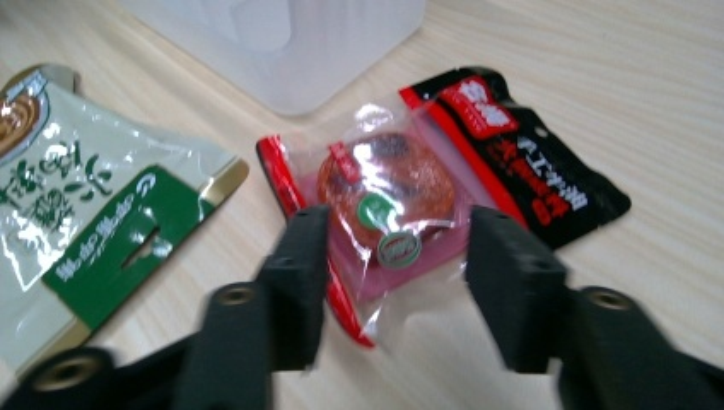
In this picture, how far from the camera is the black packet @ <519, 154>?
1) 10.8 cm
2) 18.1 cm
2) 18.1 cm
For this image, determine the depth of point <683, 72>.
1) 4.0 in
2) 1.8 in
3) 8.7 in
3) 8.7 in
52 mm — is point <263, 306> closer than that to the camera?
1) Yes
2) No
2) No
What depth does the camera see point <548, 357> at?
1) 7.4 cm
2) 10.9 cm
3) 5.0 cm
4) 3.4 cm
1) 7.4 cm
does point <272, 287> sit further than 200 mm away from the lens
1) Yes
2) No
2) No
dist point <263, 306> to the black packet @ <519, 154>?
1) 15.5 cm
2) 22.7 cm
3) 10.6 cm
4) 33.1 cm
1) 15.5 cm
